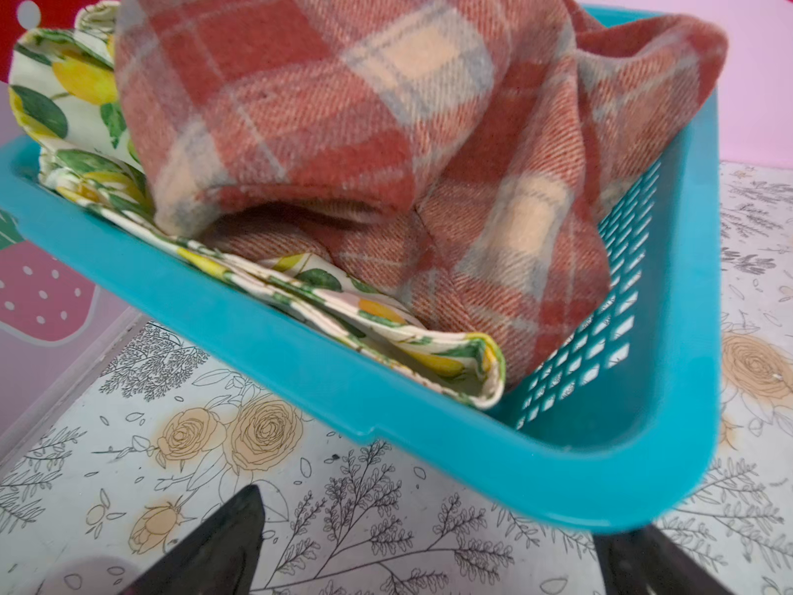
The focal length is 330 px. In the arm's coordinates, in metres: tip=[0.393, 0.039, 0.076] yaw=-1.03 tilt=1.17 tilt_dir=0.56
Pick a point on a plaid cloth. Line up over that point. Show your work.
Plaid cloth: at (437, 137)
Going straight down, the gripper lands at: (425, 505)
Error right in the picture ≈ 0.005 m
Error up in the picture ≈ 0.090 m
Picture right, in the arm's axes = (cos(yaw), sin(yaw)) = (cos(-1.03), sin(-1.03)) = (0.515, -0.857)
Picture up, in the arm's axes = (-sin(yaw), cos(yaw)) = (0.857, 0.515)
Move = error right · picture right + error up · picture up = 0.005 · (0.515, -0.857) + 0.090 · (0.857, 0.515) = (0.080, 0.042) m
Goal = tip + move = (0.393, 0.039) + (0.080, 0.042) = (0.473, 0.081) m
Distance to move = √(0.080² + 0.042²) = 0.090 m
Lined up before moving (within 0.02 m)? 0.090 ≥ 0.02, so no
